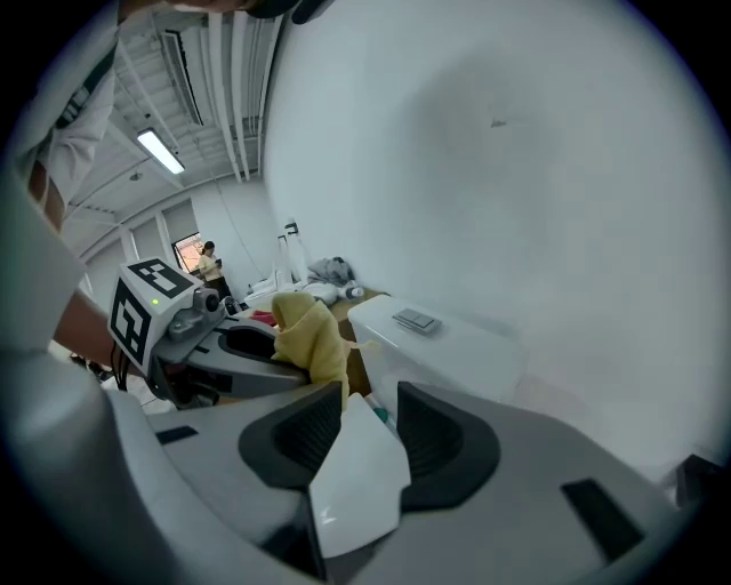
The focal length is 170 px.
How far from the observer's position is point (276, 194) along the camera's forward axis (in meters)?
1.94

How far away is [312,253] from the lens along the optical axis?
1.38 m

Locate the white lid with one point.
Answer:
(354, 480)

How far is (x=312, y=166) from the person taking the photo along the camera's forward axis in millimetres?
804

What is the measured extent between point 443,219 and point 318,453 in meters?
0.42

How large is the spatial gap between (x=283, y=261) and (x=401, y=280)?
147.0 cm

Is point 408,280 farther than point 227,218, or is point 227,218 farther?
point 227,218

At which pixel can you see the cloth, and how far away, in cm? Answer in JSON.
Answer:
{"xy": [310, 330], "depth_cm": 12.8}

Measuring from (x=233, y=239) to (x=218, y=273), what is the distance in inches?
32.79

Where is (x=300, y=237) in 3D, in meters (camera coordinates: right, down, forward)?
(-0.641, -0.561, 1.542)

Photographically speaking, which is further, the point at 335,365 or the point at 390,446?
the point at 390,446

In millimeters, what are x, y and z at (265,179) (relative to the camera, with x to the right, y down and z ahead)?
(-1874, -2121, 2536)

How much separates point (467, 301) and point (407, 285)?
8.07 inches

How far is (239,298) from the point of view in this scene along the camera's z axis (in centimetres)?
313.2

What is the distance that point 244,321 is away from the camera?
0.17 metres

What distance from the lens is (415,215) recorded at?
40.7 centimetres

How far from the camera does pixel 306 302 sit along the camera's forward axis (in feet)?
0.46

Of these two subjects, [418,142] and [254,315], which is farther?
[254,315]

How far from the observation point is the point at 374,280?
702mm
